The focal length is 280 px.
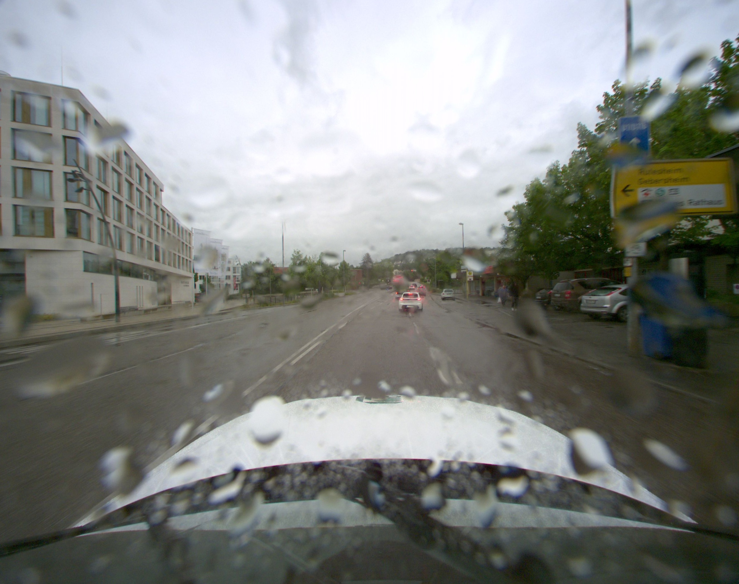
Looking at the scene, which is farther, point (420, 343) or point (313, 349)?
point (420, 343)

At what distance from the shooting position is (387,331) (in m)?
10.3

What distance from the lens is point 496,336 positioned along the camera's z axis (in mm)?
9528

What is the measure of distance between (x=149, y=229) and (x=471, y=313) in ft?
159

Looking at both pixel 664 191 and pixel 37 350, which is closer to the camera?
pixel 664 191

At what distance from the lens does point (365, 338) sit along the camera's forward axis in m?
8.78

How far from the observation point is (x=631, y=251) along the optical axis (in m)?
6.06

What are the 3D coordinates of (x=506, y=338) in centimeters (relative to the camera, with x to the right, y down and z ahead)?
(431, 154, 902)

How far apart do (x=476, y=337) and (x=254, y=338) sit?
24.0 feet

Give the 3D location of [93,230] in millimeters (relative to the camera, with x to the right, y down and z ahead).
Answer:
(-27779, -5797, 27308)

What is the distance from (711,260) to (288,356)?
2700 cm

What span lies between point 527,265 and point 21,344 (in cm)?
3066

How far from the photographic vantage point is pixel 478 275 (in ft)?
138

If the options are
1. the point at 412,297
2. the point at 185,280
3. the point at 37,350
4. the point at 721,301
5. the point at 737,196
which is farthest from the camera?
the point at 185,280

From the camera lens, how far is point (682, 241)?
19.5 m

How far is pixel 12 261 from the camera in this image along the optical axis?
24.3 meters

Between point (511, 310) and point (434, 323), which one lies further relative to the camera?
point (511, 310)

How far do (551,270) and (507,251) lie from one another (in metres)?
6.35

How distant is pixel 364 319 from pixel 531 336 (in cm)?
779

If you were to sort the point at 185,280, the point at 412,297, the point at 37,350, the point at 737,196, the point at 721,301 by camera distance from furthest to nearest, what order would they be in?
the point at 185,280 → the point at 412,297 → the point at 721,301 → the point at 37,350 → the point at 737,196

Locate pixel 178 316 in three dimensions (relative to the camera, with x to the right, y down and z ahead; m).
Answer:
(-11.40, 1.52, 16.09)

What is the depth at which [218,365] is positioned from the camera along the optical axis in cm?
585

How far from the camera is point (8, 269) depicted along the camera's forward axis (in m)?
24.5
